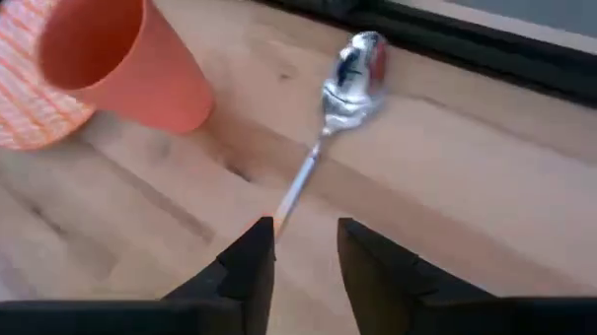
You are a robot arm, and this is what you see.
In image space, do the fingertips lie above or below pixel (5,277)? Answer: The fingertips appear above pixel (5,277) in the picture.
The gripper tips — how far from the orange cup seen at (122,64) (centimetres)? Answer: Looks like 13.5 centimetres.
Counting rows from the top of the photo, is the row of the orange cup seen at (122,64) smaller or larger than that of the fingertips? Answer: The row number is smaller for the orange cup seen at (122,64).
